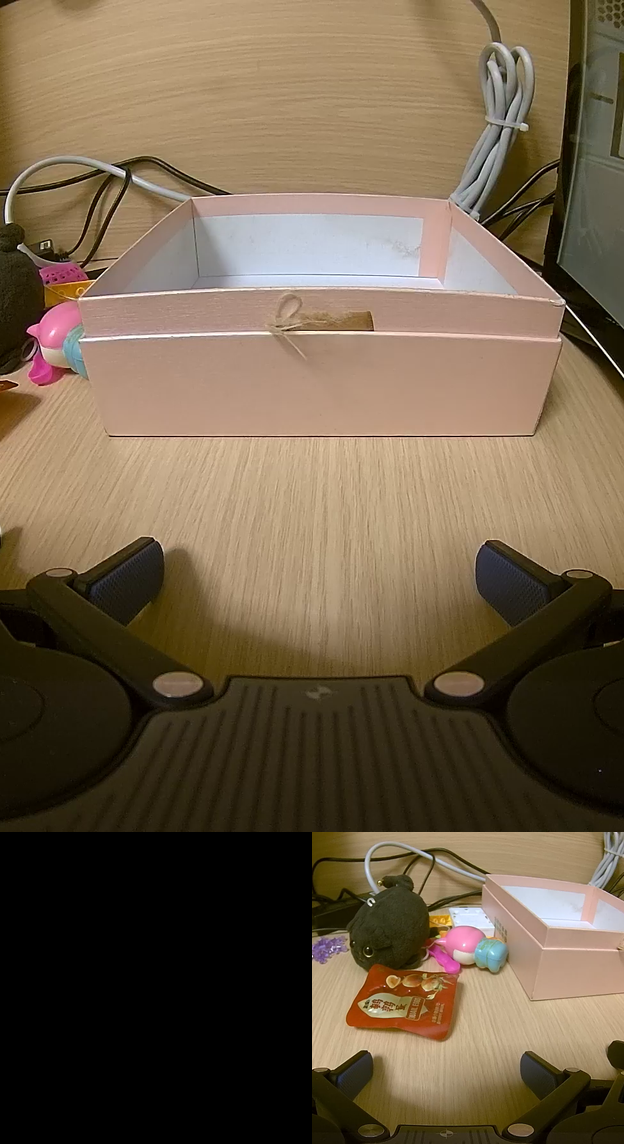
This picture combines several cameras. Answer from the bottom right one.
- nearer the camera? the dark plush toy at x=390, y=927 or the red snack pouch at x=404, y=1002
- the red snack pouch
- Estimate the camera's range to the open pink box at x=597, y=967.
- approx. 20.7 centimetres
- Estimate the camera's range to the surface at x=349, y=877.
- approx. 36.5 centimetres
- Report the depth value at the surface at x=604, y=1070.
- approx. 15.8 centimetres
